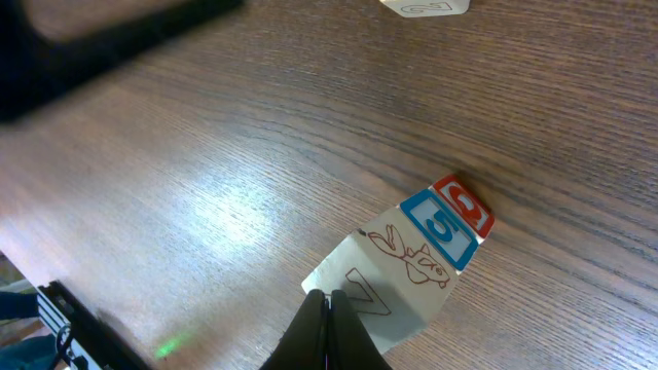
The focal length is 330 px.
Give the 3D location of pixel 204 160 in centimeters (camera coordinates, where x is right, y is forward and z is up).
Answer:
(-9.3, 25.3, 1.7)

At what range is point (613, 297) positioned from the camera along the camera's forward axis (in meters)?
0.138

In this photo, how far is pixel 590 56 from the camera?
0.416 feet

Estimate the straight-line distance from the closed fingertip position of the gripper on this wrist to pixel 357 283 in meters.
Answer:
0.011

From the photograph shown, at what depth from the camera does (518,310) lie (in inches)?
6.23

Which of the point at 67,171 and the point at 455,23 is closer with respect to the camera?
the point at 455,23

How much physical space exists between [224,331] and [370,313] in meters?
0.231

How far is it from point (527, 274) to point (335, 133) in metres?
0.119

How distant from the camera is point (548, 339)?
15.4 cm

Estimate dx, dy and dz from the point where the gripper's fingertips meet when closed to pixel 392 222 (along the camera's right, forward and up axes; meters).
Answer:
(0.022, 0.016, 0.022)

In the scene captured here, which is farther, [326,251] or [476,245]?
[326,251]

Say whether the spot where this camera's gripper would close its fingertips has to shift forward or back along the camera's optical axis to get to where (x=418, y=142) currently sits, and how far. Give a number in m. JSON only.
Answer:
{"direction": "forward", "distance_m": 0.072}

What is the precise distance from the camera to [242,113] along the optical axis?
8.82 inches

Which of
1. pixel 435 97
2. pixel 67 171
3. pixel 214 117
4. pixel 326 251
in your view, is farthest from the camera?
pixel 67 171

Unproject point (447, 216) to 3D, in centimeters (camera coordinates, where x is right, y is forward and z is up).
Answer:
(4.8, 13.0, -1.3)

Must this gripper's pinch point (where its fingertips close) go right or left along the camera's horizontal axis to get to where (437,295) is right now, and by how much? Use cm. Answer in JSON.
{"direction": "right", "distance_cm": 3.3}

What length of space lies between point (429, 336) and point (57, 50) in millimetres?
202

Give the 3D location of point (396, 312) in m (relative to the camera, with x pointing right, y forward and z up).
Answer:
(0.019, 0.092, -0.036)

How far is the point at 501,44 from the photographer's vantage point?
141mm

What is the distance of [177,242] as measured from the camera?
0.293 m

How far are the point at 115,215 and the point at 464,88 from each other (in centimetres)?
34.5

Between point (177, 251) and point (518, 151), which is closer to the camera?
point (518, 151)

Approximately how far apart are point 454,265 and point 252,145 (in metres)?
0.155

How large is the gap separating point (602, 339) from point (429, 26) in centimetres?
15.8

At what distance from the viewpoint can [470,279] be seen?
0.549 ft

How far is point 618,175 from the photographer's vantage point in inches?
5.09

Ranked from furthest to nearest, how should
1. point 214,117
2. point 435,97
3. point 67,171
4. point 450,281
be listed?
1. point 67,171
2. point 214,117
3. point 435,97
4. point 450,281
